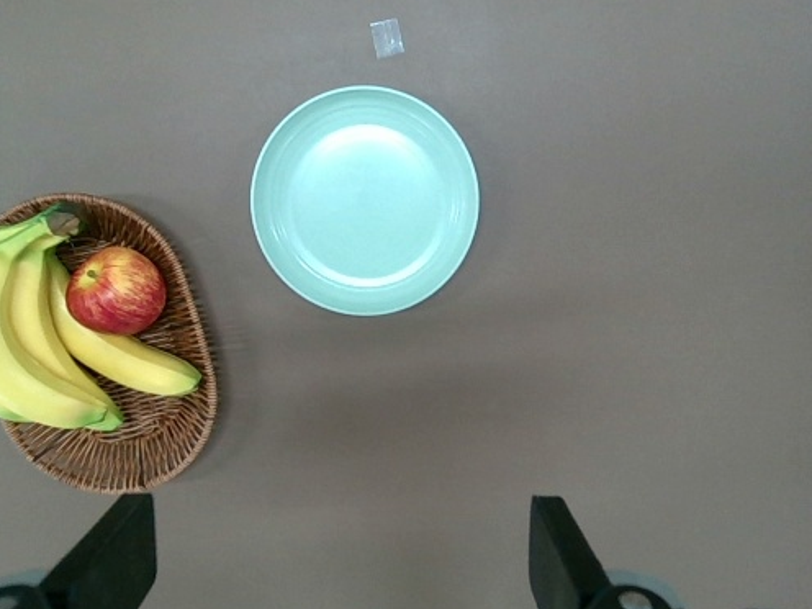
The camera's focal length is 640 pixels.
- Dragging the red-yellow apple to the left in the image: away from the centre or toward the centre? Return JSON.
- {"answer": "away from the centre"}
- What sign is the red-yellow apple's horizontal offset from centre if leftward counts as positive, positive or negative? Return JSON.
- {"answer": "positive"}
